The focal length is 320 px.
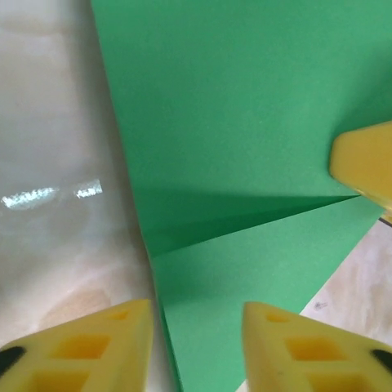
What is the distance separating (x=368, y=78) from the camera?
14.7 centimetres

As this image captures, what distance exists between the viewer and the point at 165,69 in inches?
4.33

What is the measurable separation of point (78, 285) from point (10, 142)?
0.053 meters

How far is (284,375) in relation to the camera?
0.182 feet

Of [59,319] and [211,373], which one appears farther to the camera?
[211,373]

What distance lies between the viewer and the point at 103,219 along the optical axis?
119 millimetres

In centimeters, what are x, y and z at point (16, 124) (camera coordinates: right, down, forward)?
(-5.7, -2.2, 10.0)

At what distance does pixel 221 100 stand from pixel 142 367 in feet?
0.302

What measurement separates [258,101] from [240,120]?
0.011m

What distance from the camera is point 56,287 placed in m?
0.109

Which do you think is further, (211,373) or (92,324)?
(211,373)

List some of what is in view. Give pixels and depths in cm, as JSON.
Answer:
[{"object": "paper", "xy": [248, 98], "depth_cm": 12.6}]

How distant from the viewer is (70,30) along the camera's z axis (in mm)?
109

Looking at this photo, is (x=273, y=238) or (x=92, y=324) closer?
(x=92, y=324)

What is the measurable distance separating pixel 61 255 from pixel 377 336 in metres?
0.270

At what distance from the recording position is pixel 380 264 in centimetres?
26.4

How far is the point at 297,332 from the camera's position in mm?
71

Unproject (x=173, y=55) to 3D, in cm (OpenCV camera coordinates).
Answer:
(-0.8, -4.8, 11.0)
